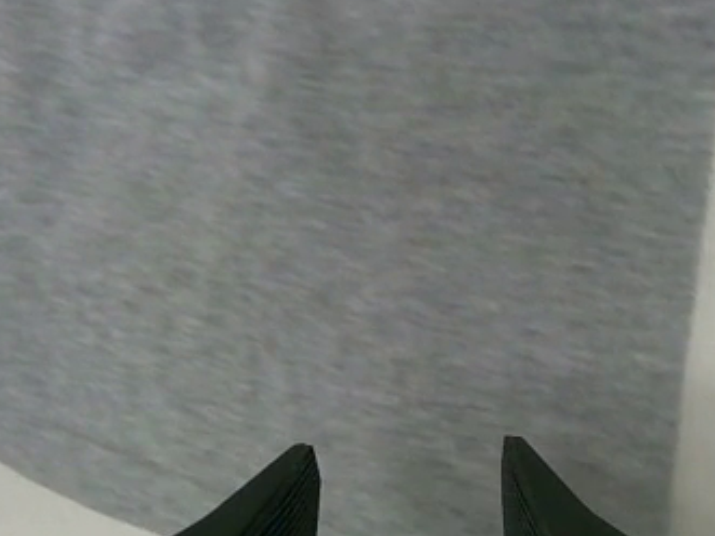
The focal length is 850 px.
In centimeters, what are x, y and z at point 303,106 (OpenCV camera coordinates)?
(-1.3, -4.0, 22.0)

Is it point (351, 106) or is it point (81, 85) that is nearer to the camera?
point (351, 106)

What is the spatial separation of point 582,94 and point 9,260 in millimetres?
188

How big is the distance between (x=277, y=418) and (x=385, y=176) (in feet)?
0.23

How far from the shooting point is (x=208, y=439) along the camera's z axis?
9.38 inches

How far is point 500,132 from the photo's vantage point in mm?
191

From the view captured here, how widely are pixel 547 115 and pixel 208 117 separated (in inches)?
3.77

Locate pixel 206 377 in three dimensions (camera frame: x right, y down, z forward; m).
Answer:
(-0.042, 0.030, 0.238)

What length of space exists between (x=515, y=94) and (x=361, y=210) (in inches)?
1.84

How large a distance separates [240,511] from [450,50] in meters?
0.12

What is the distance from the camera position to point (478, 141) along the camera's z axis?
19.4 centimetres

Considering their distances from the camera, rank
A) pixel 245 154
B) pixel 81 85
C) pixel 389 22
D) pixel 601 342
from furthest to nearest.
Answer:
1. pixel 81 85
2. pixel 245 154
3. pixel 389 22
4. pixel 601 342

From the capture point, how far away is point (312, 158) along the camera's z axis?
8.61 inches

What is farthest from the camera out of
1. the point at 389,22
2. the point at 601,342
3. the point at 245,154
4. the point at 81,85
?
the point at 81,85

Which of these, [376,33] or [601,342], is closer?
[601,342]

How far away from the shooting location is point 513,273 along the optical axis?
0.19 m

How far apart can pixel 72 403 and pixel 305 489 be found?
0.16 m

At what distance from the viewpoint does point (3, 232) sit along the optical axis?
0.28 metres

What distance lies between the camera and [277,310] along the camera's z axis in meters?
0.23

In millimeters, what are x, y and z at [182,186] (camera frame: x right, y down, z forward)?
(-48, -22, 242)

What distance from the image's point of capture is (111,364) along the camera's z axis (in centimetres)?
25.8

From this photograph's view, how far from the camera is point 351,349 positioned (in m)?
0.21
